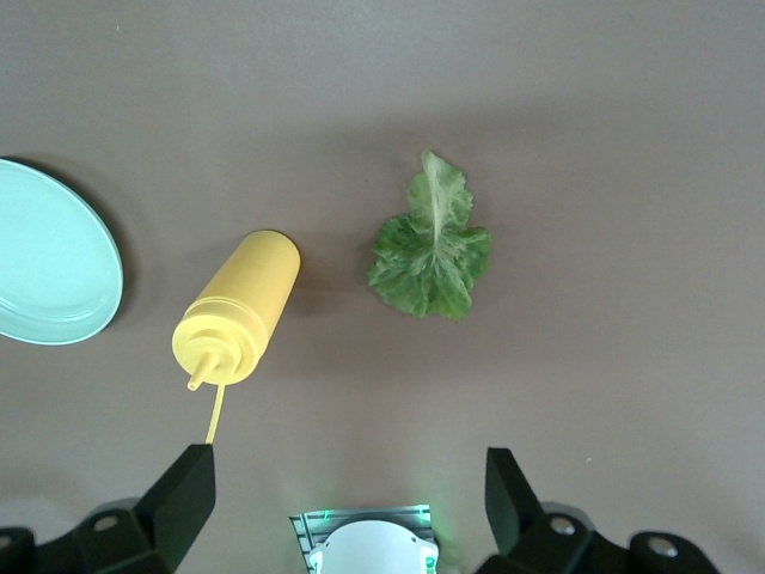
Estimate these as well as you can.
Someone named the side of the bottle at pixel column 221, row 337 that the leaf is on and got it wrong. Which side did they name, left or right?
Left.
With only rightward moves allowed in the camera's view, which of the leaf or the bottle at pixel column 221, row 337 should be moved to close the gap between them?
The bottle.
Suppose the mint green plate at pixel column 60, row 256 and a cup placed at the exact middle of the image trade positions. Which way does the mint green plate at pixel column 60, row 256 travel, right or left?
Right.
